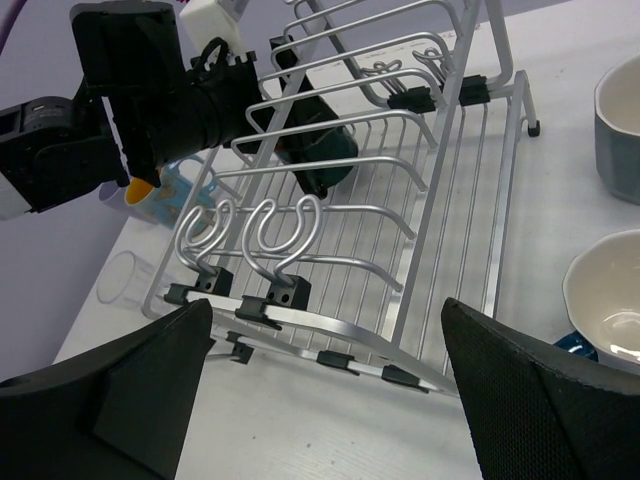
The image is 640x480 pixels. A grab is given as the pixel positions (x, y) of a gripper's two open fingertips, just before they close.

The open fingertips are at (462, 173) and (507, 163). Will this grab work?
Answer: No

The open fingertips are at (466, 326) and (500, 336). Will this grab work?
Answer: No

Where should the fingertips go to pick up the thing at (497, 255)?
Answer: [[492, 208], [526, 209]]

